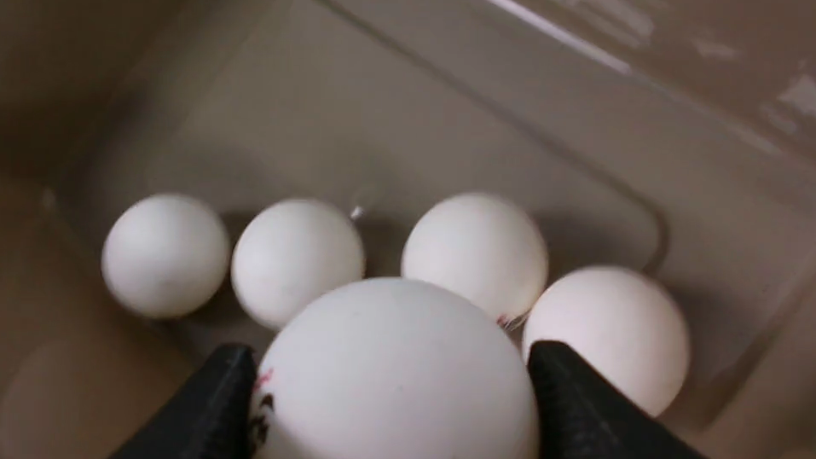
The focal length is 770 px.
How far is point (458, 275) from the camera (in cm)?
21.2
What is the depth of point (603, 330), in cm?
19.7
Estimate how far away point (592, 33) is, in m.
0.277
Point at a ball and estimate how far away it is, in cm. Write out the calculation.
Position in the image: (395, 406)
Opposite edges: (257, 386), (530, 386)
Span in the image = 530 − 257 = 273 px
Physical span ≈ 3.7 cm
Depth = focal length × physical span ÷ span in the image = 770 × 3.7 ÷ 273 = 10.4 cm
